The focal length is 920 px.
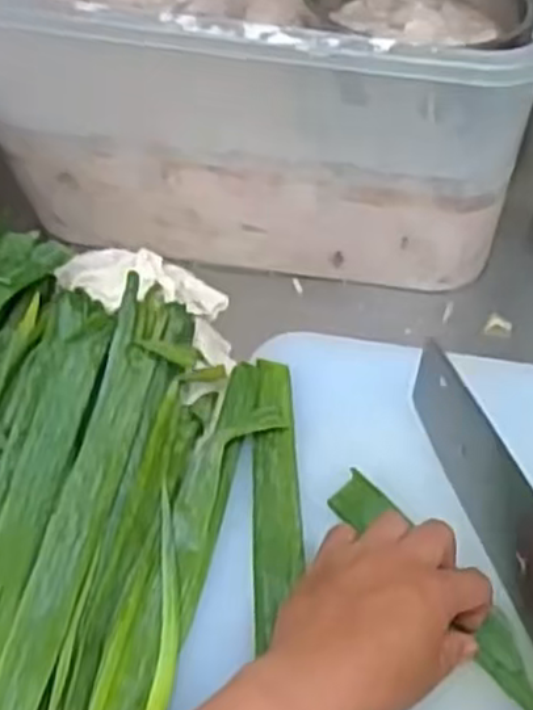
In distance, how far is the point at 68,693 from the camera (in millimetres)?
466

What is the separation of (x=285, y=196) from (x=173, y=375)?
144mm

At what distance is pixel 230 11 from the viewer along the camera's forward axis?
704 millimetres

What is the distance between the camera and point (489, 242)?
65.5cm

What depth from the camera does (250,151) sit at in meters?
0.59

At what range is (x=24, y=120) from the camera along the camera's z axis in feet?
2.01

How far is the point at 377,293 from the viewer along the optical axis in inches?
26.72

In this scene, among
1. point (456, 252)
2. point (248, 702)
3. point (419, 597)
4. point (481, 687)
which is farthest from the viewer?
point (456, 252)

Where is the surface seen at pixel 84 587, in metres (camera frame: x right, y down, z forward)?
(-0.094, 0.122, 0.485)

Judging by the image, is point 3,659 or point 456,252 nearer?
point 3,659

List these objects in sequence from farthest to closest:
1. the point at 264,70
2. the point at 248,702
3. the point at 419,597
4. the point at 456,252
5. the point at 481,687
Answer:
the point at 456,252, the point at 264,70, the point at 481,687, the point at 419,597, the point at 248,702

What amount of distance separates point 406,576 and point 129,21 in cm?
32.2

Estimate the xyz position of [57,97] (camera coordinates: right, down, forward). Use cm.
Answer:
(-12.0, -14.8, 58.1)

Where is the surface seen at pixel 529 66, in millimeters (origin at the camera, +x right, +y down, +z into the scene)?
(142, -154, 499)

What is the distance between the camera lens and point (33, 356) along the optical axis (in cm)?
56.3

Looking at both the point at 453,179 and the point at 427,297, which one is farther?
the point at 427,297

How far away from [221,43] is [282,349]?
7.55 inches

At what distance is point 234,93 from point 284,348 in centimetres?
16.1

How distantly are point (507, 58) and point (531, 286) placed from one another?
0.22 metres

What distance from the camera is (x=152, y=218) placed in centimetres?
66.7

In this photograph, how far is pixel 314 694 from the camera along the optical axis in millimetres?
386

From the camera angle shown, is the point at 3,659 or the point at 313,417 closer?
the point at 3,659
